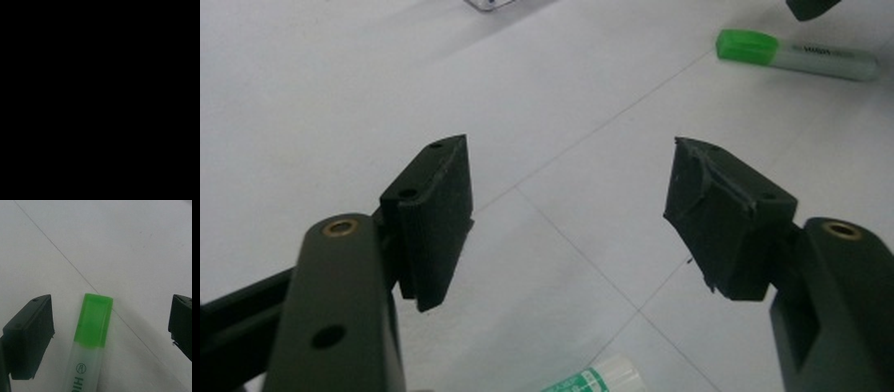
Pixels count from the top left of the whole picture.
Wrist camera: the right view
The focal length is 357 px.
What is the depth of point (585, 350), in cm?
15.9
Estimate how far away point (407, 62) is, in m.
0.25
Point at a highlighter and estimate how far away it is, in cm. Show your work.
Pixel: (798, 56)
Edges: (795, 70), (799, 46)
Size in the image = sqrt((799 - 795)**2 + (70 - 46)**2) = 24 px
Real size ~ 1.9 cm
Distance = focal length * real size / size in the image = 357 * 1.9 / 24 = 28.3 cm
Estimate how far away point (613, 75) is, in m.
0.26
